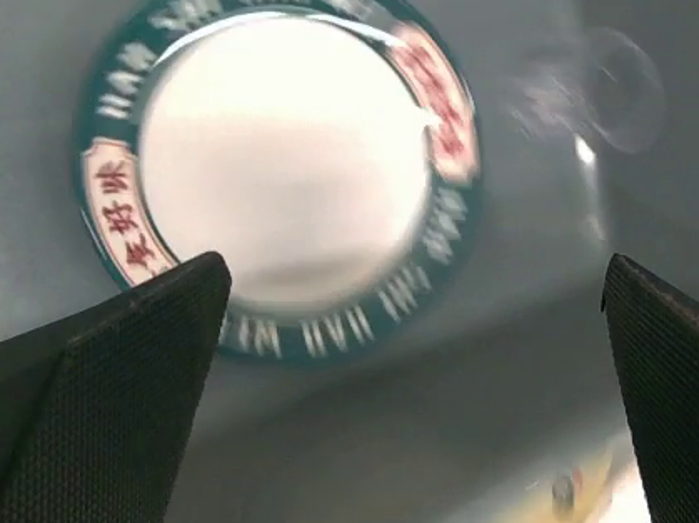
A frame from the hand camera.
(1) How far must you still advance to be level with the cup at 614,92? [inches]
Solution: 9.8 inches
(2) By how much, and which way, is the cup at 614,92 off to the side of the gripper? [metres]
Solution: Right by 0.121 metres
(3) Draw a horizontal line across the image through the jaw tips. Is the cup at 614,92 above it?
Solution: Yes
